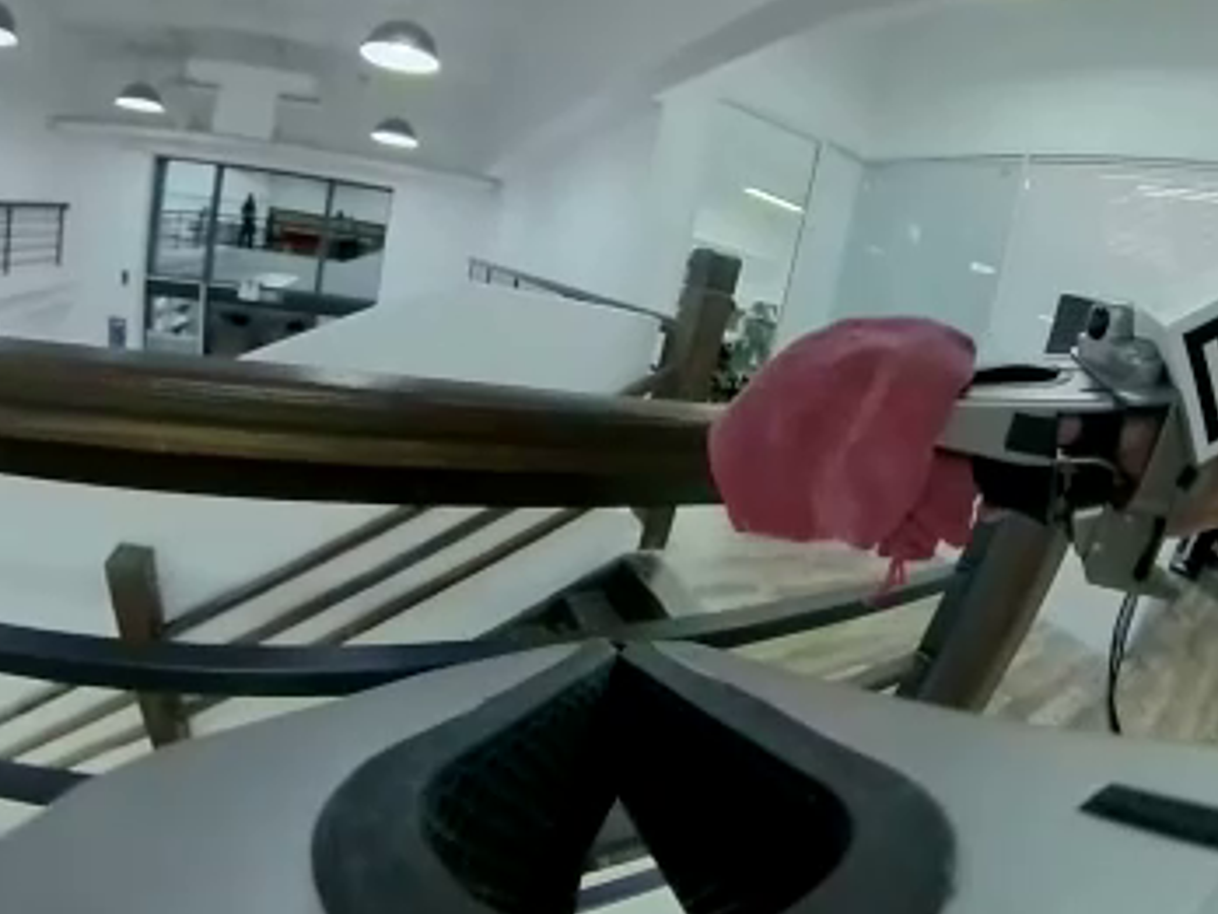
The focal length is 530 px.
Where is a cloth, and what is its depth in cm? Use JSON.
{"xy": [824, 446], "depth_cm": 23.8}
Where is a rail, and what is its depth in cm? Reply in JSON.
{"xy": [418, 453], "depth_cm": 33.2}
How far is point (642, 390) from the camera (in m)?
2.16
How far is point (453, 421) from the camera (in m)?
0.34
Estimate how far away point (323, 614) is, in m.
1.87
